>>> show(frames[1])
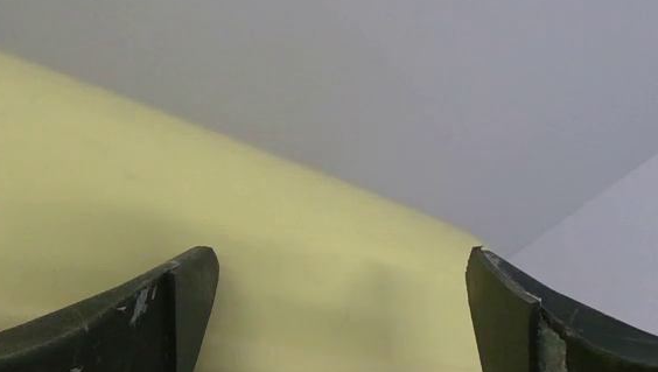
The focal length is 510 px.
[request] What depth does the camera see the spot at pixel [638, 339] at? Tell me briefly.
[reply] About 7.4 cm from the camera.
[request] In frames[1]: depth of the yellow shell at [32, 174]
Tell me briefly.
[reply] About 15.9 cm.
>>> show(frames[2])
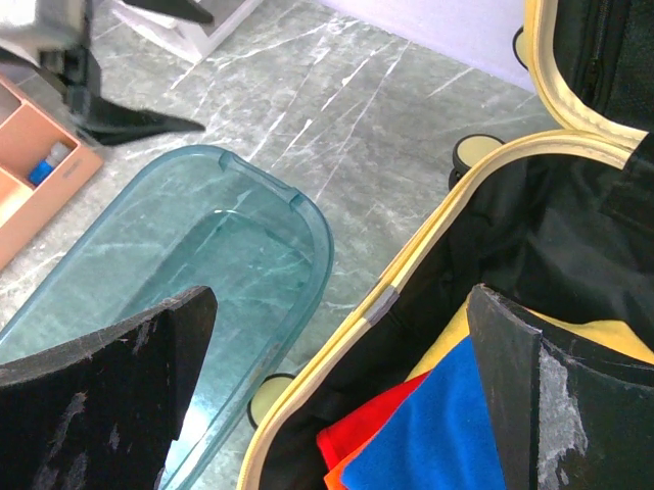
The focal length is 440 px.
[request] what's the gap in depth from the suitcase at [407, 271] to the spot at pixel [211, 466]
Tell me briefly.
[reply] Depth difference is 10.4 cm.
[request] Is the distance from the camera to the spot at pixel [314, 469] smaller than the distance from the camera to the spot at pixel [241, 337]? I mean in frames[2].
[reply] yes
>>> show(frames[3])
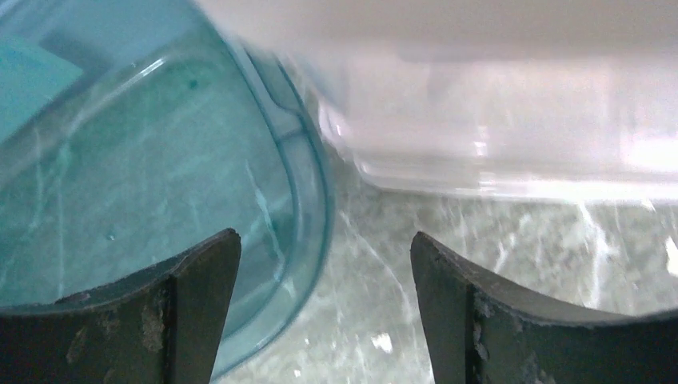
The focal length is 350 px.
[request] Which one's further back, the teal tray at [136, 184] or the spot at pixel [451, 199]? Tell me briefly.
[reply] The teal tray at [136, 184] is more distant.
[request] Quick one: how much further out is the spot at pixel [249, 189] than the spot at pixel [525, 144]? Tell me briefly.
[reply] The spot at pixel [249, 189] is 3.4 cm farther back.
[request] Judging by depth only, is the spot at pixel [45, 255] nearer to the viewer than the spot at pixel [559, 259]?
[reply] no
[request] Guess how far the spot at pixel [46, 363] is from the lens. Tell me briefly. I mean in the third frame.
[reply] It's 5.5 cm away.
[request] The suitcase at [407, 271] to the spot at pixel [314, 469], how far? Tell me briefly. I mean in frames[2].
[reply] Around 16.6 cm, point to point.
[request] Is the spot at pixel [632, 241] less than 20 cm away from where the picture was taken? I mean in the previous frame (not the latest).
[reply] no
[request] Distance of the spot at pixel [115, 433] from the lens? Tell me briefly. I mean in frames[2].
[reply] Somewhere near 9.3 cm.
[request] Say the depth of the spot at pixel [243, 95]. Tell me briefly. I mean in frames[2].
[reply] 59.6 cm or so.
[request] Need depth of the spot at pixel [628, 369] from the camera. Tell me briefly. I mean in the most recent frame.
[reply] Roughly 4.2 cm from the viewpoint.
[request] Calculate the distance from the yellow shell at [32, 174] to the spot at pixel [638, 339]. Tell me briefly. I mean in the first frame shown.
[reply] It comes to 16.4 cm.
